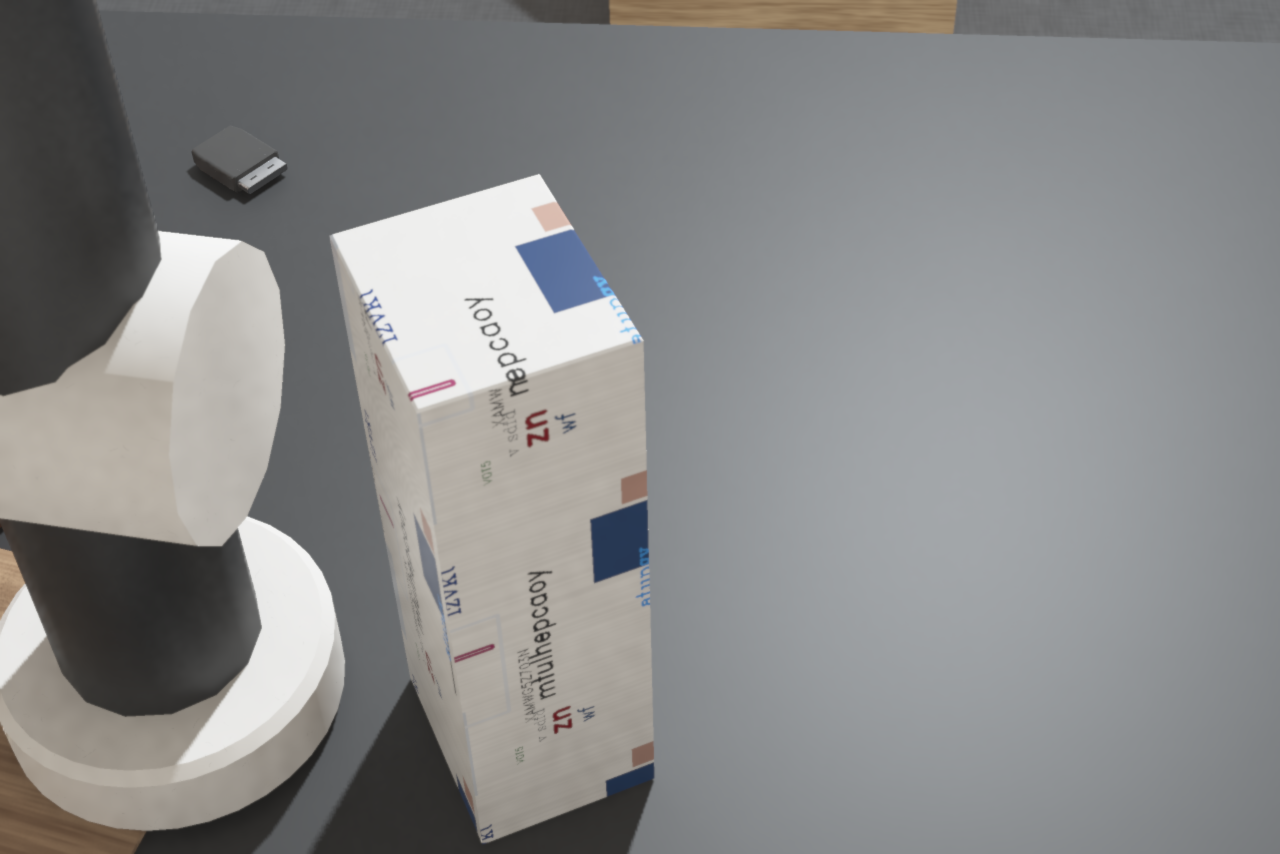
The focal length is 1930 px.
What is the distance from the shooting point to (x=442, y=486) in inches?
20.59

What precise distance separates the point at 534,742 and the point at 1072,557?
23.4 centimetres

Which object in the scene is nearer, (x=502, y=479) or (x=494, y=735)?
(x=502, y=479)

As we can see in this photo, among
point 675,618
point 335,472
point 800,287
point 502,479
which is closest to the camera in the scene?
point 502,479

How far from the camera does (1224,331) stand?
819mm

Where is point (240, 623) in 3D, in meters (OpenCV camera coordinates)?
(-0.135, 0.066, 0.652)

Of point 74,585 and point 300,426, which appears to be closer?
point 74,585

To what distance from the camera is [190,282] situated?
21.31 inches

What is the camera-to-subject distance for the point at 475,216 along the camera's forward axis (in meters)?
0.55

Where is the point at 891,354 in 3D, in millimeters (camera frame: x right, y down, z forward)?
(106, -31, 813)

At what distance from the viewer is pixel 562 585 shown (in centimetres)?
57.5

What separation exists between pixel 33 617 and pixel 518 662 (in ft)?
0.65

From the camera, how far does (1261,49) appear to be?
951 mm

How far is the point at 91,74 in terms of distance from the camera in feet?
1.60

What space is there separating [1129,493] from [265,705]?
1.125ft

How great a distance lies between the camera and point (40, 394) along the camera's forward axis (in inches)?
21.05

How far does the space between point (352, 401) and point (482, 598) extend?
25.5cm
